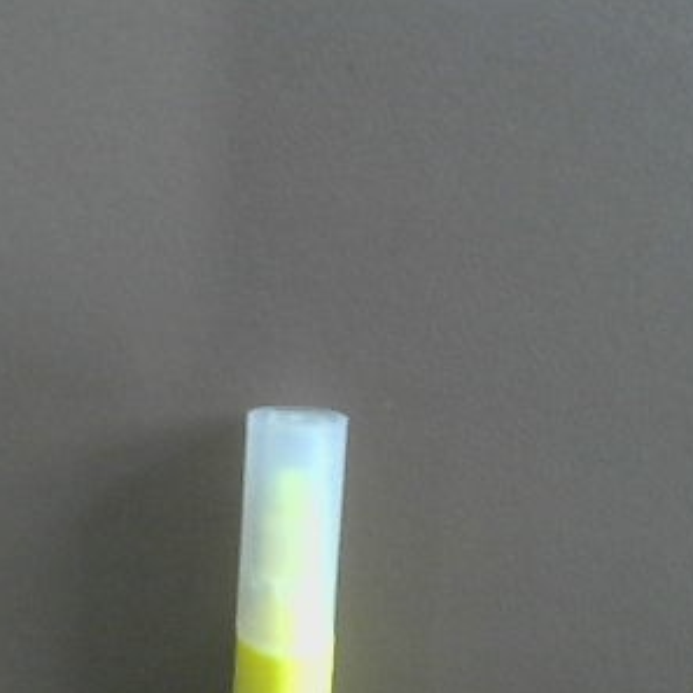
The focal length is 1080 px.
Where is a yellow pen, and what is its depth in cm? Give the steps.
Location: (295, 446)
Edge pixels: (237, 647), (332, 652)
Size in pixels = √((332 - 237)² + (652 - 647)²) = 95 px
Actual size ≈ 1.5 cm
Depth = focal length × actual size / size in pixels = 1080 × 1.5 / 95 = 17.1 cm
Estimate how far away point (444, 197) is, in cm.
17.1
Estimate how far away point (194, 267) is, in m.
0.17
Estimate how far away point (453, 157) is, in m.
0.17
